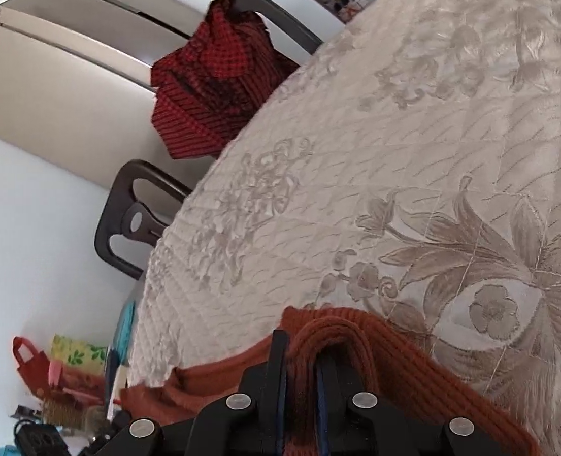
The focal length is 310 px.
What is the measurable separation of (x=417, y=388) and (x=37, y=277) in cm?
116.3

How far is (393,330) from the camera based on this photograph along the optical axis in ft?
0.382

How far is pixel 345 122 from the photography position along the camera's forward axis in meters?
0.239

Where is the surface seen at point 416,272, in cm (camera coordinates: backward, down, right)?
(-13.2, 1.9, 6.1)

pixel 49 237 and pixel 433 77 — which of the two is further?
pixel 49 237

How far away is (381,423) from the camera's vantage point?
0.064 m

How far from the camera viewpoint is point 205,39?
60.9 cm

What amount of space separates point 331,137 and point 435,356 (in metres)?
0.189

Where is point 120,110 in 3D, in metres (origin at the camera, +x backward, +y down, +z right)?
(-0.940, -0.421, -0.555)

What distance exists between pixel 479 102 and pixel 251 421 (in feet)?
0.588

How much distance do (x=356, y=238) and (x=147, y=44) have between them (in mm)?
1114

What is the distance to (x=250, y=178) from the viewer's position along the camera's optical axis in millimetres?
355

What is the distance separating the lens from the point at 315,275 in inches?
7.49

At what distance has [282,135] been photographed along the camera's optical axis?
0.337 meters

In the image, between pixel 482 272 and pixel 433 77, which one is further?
pixel 433 77

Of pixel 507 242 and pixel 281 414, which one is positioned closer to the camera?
pixel 281 414

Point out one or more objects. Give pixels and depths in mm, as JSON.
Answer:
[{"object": "cream cloth", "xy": [503, 124], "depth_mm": 119}]

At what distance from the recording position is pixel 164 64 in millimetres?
650
